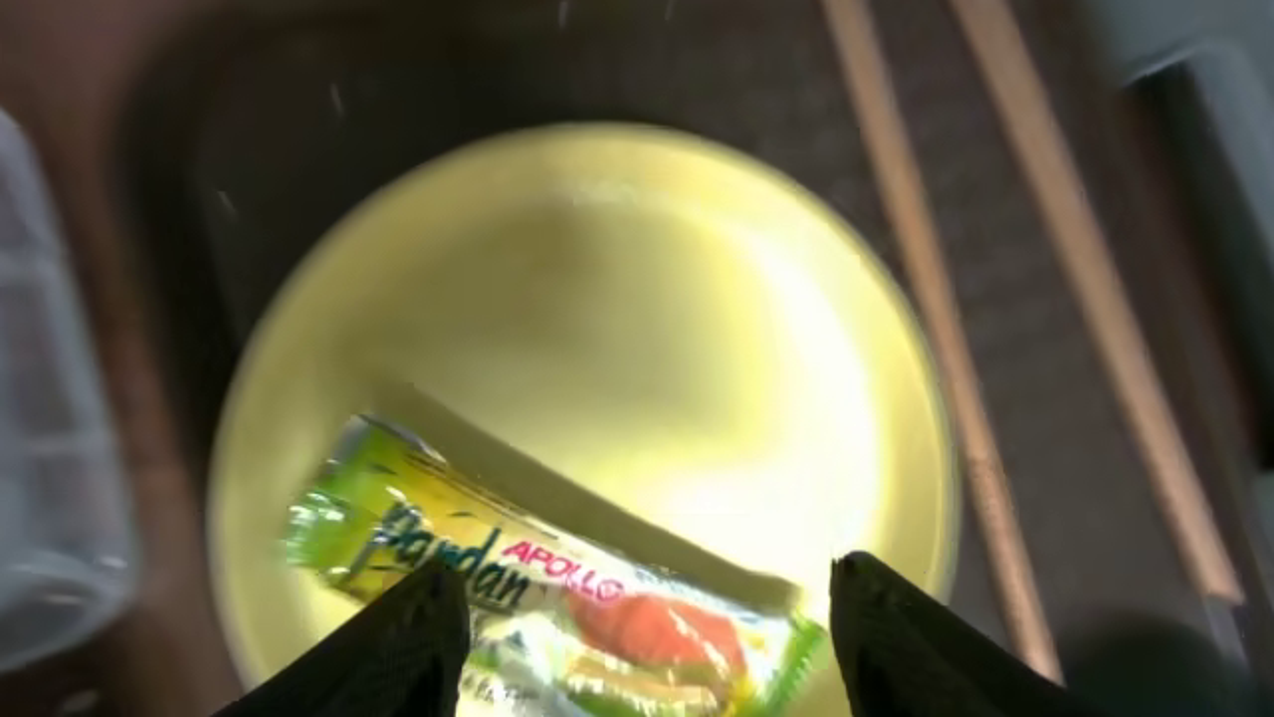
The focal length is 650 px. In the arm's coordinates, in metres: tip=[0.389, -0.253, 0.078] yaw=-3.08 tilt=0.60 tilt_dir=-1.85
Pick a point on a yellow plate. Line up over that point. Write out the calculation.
Yellow plate: at (598, 339)
Going straight down, the gripper lands at: (570, 516)
Gap right in the image ≈ 0.007 m
Gap up in the image ≈ 0.049 m
Image right, in the arm's axes = (cos(yaw), sin(yaw)) = (cos(-3.08), sin(-3.08)) = (-0.998, -0.062)
Image up, in the arm's axes = (-sin(yaw), cos(yaw)) = (0.062, -0.998)
Move = gap right × image right + gap up × image up = 0.007 × (-0.998, -0.062) + 0.049 × (0.062, -0.998) = (-0.004, -0.049) m
New position = tip + move = (0.389, -0.253) + (-0.004, -0.049) = (0.385, -0.302) m
Distance to move = √((-0.004)² + (-0.049)²) = 0.049 m
Lined up before moving (within 0.02 m)? 0.049 ≥ 0.02, so no
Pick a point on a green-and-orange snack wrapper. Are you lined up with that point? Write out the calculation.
Green-and-orange snack wrapper: at (538, 578)
Going straight down, the gripper lands at: (570, 516)
Gap right in the image ≈ -0.009 m
Gap up in the image ≈ -0.013 m
Image right, in the arm's axes = (cos(yaw), sin(yaw)) = (cos(-3.08), sin(-3.08)) = (-0.998, -0.062)
Image up, in the arm's axes = (-sin(yaw), cos(yaw)) = (0.062, -0.998)
Move = gap right × image right + gap up × image up = -0.009 × (-0.998, -0.062) + (-0.013) × (0.062, -0.998) = (0.008, 0.014) m
New position = tip + move = (0.389, -0.253) + (0.008, 0.014) = (0.397, -0.239) m
Distance to move = √(0.008² + 0.014²) = 0.016 m
Lined up (within 0.02 m)? 0.016 < 0.02, so yes
